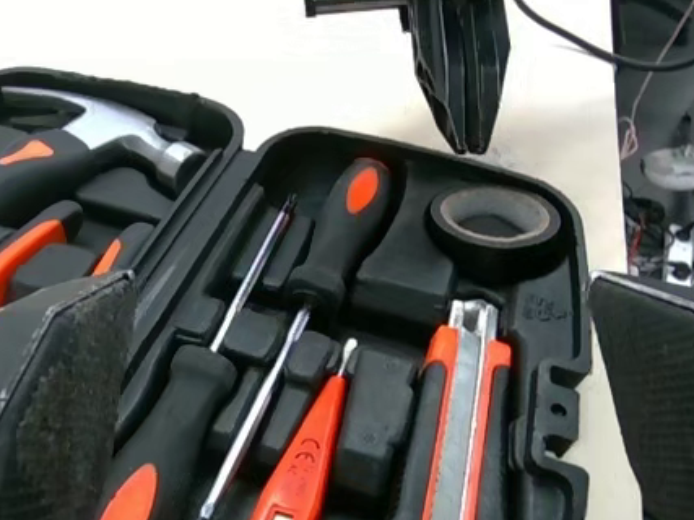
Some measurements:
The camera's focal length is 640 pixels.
Question: For a two-finger grasp, how wide is the small black tape roll?
A. 0.4 inches B. 2.0 inches C. 0.9 inches
Answer: B. 2.0 inches

Question: Camera-to-screwdriver @ <351, 220> range?
A. 9.8 inches B. 1.3 inches C. 5.0 inches D. 2.6 inches
Answer: A. 9.8 inches

Question: What's the depth to the small black tape roll?
A. 1.7 inches B. 10.4 inches C. 3.2 inches D. 5.7 inches
Answer: B. 10.4 inches

